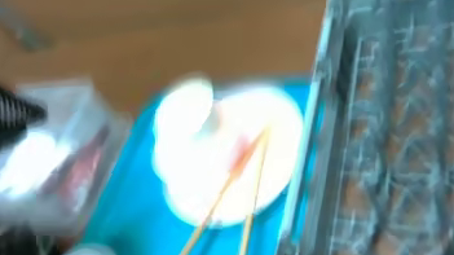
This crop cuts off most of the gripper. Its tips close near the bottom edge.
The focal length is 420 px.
1. The wooden chopstick at (x=245, y=158): how far in front of the fingers, along the direction the hand points?
34.5 centimeters
2. Where is the wooden chopstick at (x=245, y=158) left-right relative to the gripper fingers, and how far?
0.4 centimeters right
